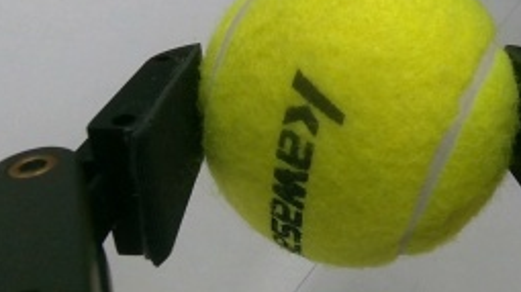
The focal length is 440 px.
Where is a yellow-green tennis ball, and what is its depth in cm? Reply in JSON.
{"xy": [360, 92], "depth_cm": 7.6}
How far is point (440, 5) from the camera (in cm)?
8.2
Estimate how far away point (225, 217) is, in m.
0.223
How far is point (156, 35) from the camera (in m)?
0.302
